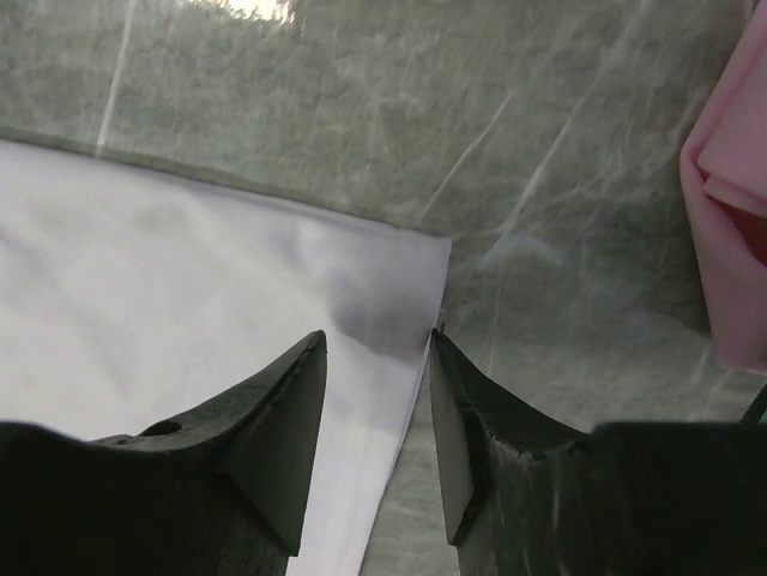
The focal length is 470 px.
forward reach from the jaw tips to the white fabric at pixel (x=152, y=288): 1.9 cm
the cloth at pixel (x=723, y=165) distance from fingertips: 10.3 cm
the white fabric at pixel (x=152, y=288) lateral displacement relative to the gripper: 7.7 cm to the left
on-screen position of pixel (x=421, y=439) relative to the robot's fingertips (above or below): below
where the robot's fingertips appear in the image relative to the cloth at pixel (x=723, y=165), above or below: below
